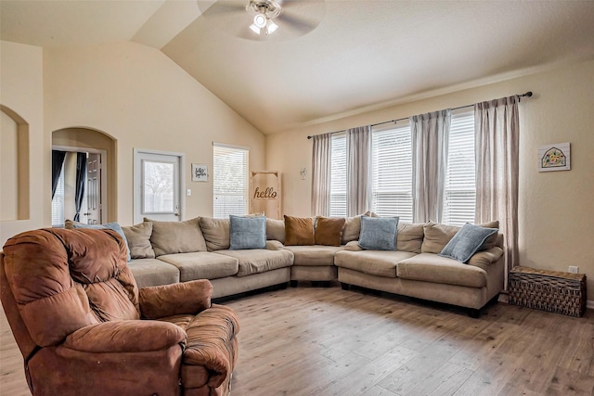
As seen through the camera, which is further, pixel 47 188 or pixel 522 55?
pixel 47 188

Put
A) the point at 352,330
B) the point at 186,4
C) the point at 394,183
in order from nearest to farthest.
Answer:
the point at 352,330 → the point at 186,4 → the point at 394,183

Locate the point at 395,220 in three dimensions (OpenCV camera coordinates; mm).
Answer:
(1349, 304, 4492)

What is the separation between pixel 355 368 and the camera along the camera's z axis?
2209 mm

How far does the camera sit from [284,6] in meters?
3.43

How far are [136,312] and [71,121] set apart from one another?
4.06 m

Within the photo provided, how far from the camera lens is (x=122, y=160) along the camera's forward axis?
527cm

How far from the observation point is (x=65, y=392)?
1.38 meters

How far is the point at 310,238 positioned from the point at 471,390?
308 centimetres

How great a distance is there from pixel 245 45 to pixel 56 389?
4565 mm

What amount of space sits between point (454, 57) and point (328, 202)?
3046mm

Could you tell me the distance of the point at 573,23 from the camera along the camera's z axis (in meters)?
3.09

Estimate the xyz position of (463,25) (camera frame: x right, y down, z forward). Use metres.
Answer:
(1.73, -1.79, 3.41)

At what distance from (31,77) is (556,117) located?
21.2ft

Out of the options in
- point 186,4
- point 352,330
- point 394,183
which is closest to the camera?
point 352,330

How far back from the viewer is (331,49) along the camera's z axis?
436 cm

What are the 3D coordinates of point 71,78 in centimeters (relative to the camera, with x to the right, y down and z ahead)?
(-328, -174, 478)

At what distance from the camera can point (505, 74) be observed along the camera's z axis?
3922 mm

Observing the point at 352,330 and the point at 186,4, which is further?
the point at 186,4

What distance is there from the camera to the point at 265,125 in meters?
6.90

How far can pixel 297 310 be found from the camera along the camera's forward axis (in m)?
3.41

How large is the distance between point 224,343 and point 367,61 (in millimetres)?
3942
